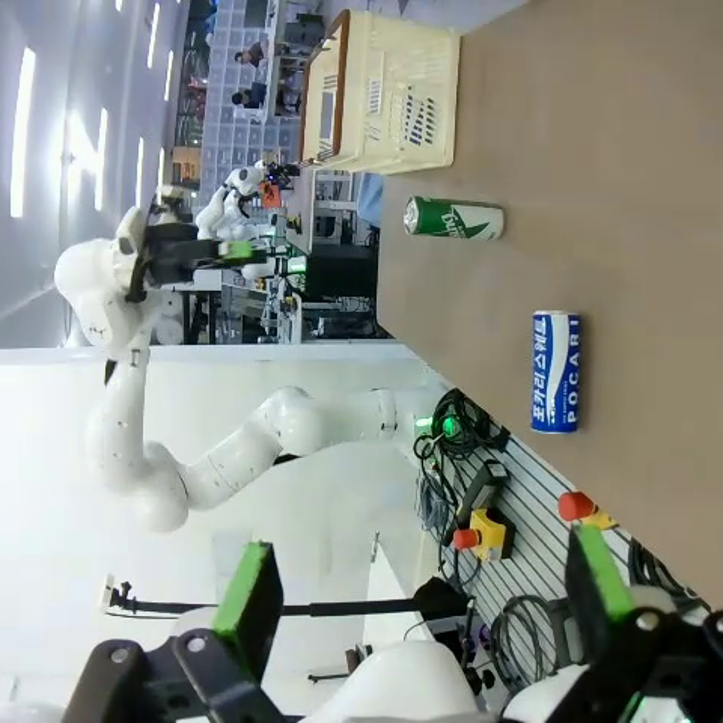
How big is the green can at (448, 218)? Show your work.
Physical size ≈ 14.0 cm
Endpoints: (404, 214), (503, 223)
Size in pixels = √((503 − 404)² + (223 − 214)²) = 99 px
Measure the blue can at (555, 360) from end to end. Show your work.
Physical size ≈ 12.9 cm
Endpoints: (554, 433), (557, 312)
Size in pixels = √((557 − 554)² + (433 − 312)²) = 121 px
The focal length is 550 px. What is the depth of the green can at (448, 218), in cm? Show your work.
Distance from the camera = focal length × physical size / size in pixels = 550 × 14.0 / 99 = 77.8 cm
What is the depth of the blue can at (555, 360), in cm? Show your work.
Distance from the camera = focal length × physical size / size in pixels = 550 × 12.9 / 121 = 58.6 cm
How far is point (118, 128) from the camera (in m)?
4.907
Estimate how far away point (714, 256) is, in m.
0.390
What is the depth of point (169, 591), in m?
2.032
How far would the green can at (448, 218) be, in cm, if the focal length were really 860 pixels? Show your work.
Distance from the camera = focal length × physical size / size in pixels = 860 × 14.0 / 99 = 121.6 cm
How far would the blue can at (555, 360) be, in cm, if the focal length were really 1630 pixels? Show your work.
Distance from the camera = focal length × physical size / size in pixels = 1630 × 12.9 / 121 = 173.8 cm
